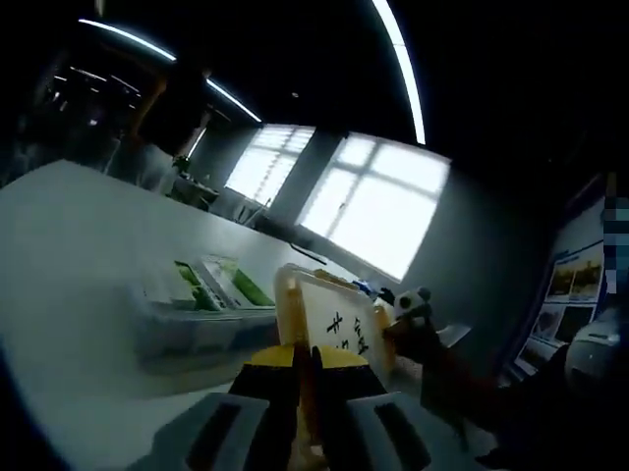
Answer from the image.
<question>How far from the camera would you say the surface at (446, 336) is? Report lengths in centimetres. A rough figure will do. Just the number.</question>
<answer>84</answer>
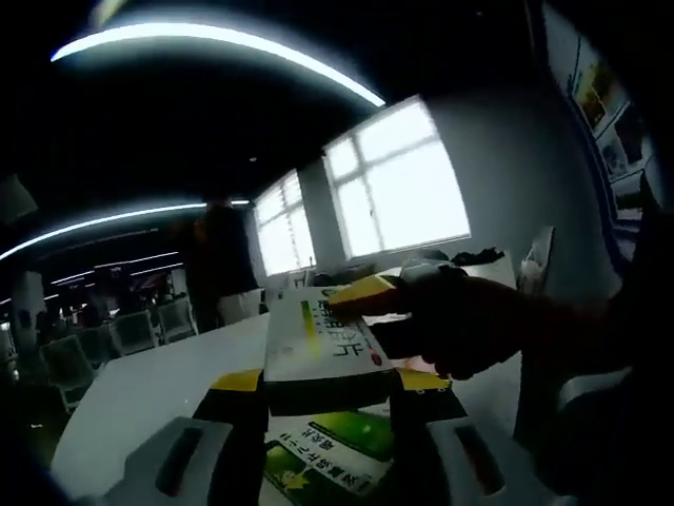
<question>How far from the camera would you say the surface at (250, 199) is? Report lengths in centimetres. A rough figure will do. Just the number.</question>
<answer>445</answer>
